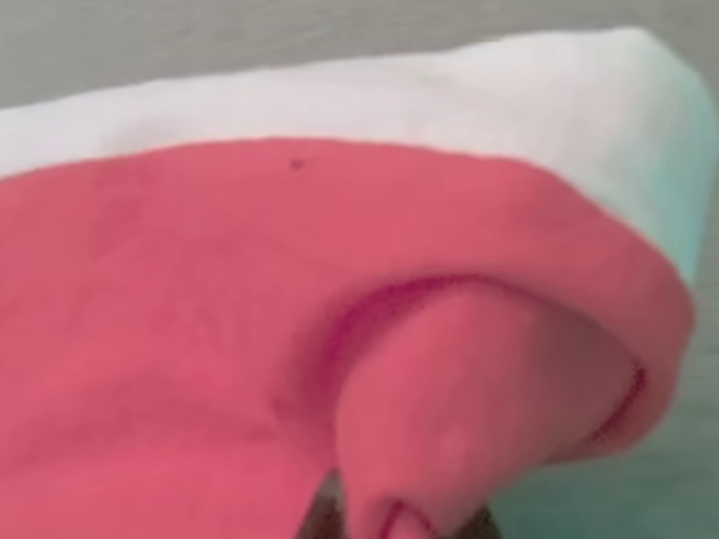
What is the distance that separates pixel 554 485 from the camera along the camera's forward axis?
0.479 ft

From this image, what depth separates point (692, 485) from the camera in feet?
0.46

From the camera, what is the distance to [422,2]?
0.22 metres

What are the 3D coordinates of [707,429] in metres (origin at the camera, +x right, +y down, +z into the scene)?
(0.057, 0.026, 0.143)

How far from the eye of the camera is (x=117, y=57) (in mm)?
260

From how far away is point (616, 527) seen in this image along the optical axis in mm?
139

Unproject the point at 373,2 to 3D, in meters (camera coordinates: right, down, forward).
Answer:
(0.003, -0.064, 0.231)

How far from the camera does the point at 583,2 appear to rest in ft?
0.67

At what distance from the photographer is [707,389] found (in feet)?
0.48

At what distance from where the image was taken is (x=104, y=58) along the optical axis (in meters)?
0.26

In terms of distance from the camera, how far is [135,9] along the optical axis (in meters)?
0.27
